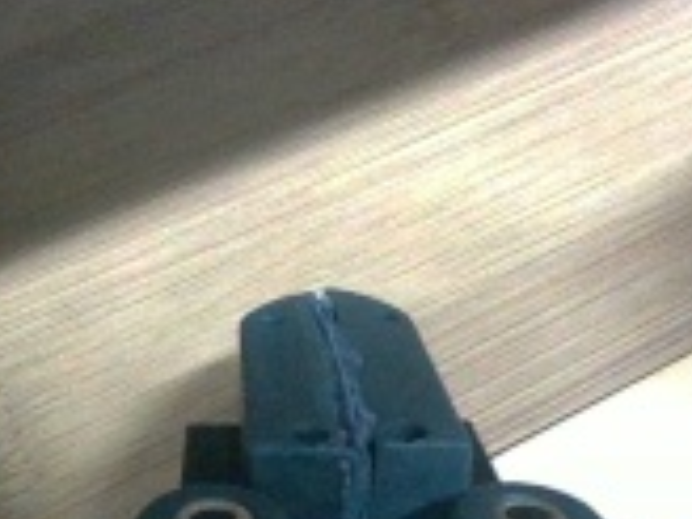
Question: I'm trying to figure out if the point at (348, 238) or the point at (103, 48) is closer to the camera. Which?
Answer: the point at (348, 238)

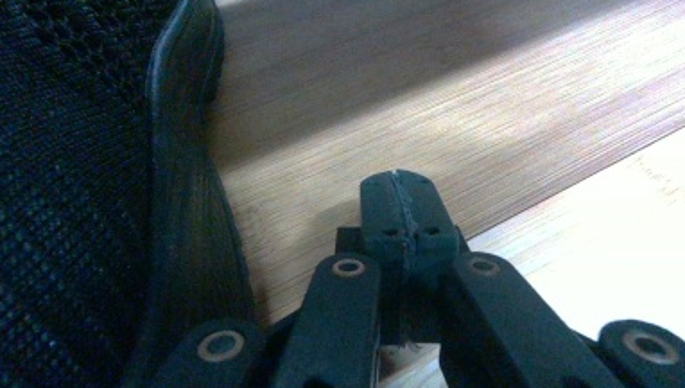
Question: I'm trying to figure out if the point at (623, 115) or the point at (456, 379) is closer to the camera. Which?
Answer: the point at (456, 379)

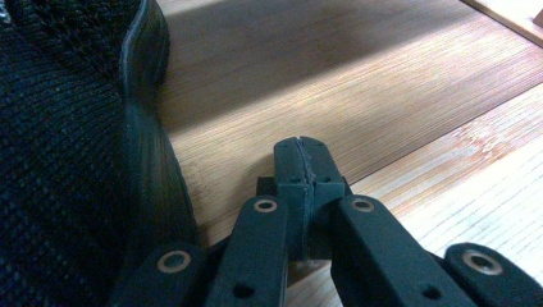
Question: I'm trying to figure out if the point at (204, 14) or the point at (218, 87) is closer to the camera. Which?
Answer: the point at (218, 87)

